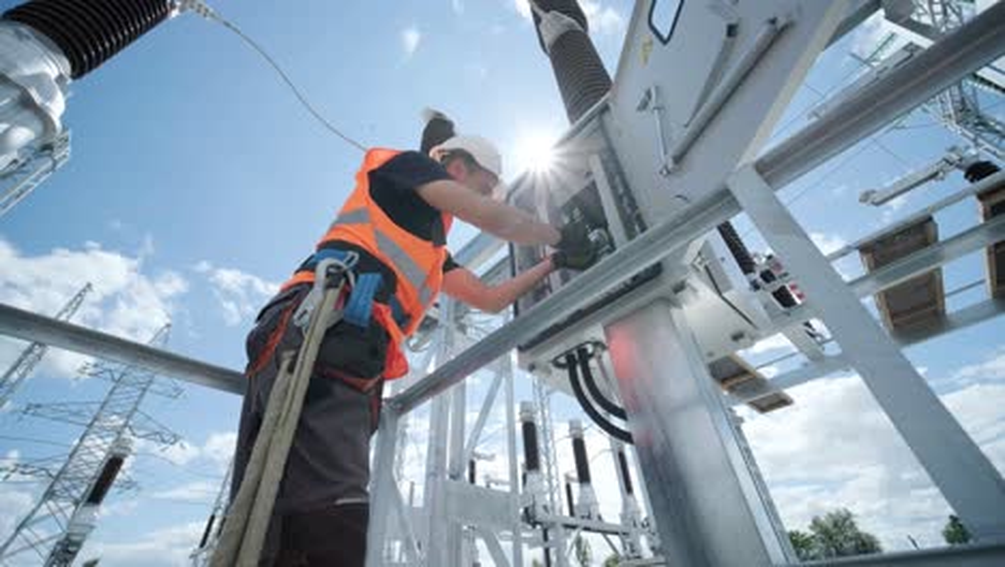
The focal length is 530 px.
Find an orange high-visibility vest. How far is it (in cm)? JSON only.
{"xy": [394, 256], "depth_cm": 144.8}
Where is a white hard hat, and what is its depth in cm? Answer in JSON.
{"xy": [477, 151], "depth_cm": 188.9}
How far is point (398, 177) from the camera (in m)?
1.531
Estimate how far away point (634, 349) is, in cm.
176.0
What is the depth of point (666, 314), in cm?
176.0
